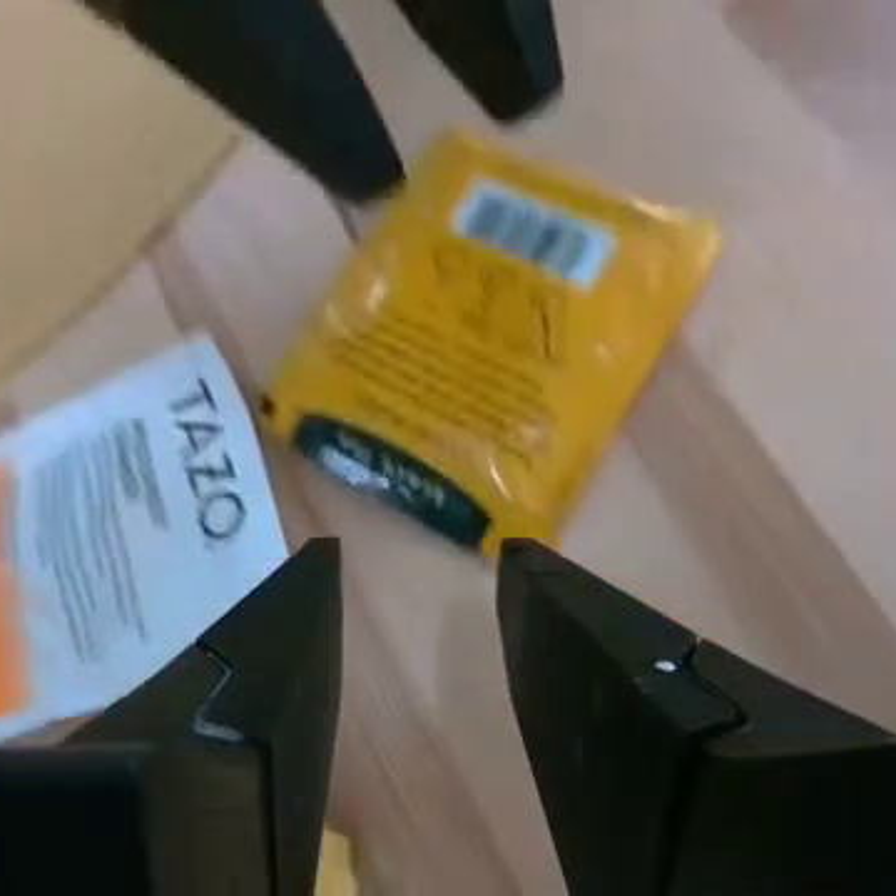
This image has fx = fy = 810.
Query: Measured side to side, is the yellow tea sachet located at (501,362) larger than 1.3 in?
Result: Yep.
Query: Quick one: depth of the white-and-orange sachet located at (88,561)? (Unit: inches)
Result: 6.5
